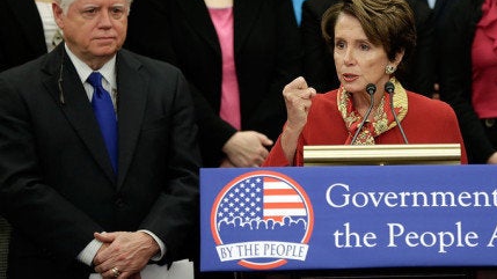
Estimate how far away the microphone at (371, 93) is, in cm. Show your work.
Edge pixels: (371, 83), (354, 144)
Physical size across the line of sight ≈ 21.9 cm
Apparent size = sqrt((371 - 354)^2 + (144 - 83)^2) = 63 px
Focal length ≈ 2410 px
Distance = focal length * physical size / apparent size = 2410 * 21.9 / 63 = 837.8 cm
